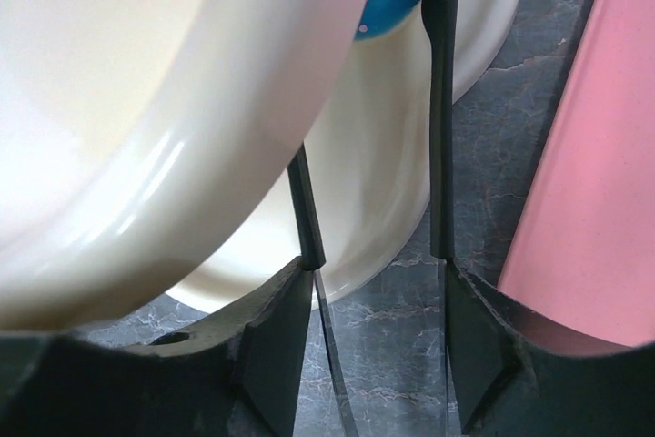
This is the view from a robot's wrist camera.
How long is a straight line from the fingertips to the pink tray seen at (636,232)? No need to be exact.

11 centimeters.

